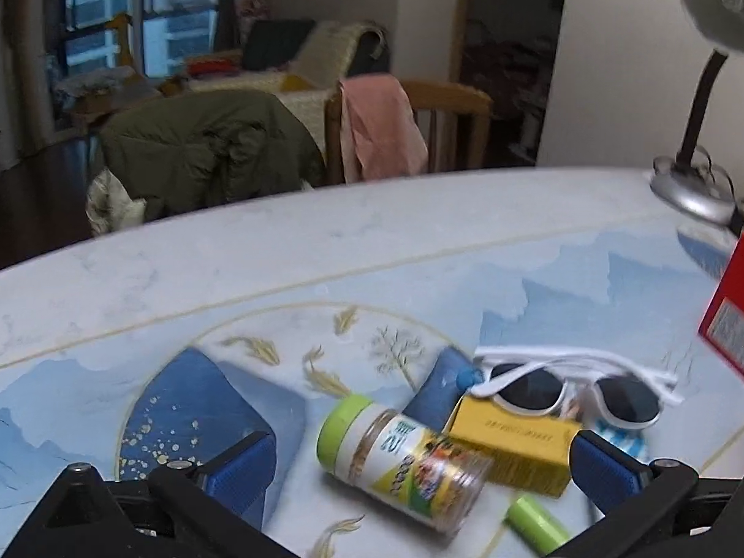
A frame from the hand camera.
Question: The green-lidded jar at 372,446: how long, in centimeters?
Answer: 8.3

Question: I'm curious how wide the green-lidded jar at 372,446 is. I need it in centimeters.
Answer: 4.2

Question: Estimate the camera's range to the green-lidded jar at 372,446. I need it in centimeters.
Answer: 21.2

